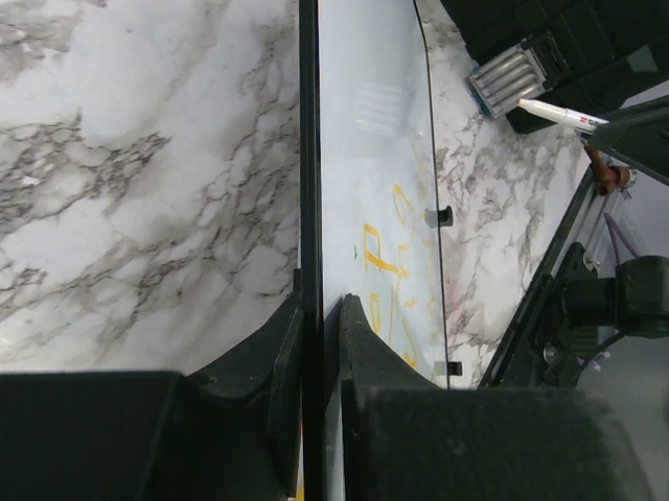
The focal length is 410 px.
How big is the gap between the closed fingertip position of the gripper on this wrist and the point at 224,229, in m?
0.183

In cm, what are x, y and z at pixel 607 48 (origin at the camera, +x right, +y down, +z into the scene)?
(28.2, -21.6, 42.2)

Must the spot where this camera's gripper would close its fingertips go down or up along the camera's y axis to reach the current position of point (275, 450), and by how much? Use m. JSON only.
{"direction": "down", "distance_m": 0.018}

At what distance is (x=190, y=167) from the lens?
0.991 feet

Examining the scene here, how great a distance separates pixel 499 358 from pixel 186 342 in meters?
0.353

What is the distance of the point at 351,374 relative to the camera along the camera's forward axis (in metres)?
0.081

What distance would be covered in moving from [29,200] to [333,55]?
0.209m

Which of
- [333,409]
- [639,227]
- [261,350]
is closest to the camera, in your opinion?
[261,350]

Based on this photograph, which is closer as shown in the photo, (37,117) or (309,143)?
(309,143)

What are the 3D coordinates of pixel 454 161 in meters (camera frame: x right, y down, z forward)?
(0.136, -0.110, 0.475)

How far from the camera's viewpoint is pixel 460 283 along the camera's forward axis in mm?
451

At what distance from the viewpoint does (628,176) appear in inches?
26.42

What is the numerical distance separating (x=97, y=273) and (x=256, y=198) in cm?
12.6

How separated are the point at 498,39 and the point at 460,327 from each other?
0.343m

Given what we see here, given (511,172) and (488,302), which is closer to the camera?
(488,302)

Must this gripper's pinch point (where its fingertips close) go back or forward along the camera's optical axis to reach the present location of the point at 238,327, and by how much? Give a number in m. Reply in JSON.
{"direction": "forward", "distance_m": 0.156}

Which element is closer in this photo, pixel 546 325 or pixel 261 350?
pixel 261 350

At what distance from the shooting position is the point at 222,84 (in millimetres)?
325

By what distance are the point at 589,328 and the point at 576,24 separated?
378 mm

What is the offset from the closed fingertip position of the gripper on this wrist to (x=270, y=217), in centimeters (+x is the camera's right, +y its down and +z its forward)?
(-4.8, -4.9, 18.4)

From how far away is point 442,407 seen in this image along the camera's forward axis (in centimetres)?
3.3

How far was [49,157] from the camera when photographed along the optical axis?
253 mm

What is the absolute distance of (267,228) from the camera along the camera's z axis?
0.330m

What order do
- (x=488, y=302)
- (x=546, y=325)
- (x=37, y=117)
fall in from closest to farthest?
1. (x=37, y=117)
2. (x=488, y=302)
3. (x=546, y=325)

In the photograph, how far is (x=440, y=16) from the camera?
50.2 cm

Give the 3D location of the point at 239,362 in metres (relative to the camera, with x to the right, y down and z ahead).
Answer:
(-0.020, 0.022, 0.085)

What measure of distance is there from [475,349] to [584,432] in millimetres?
447
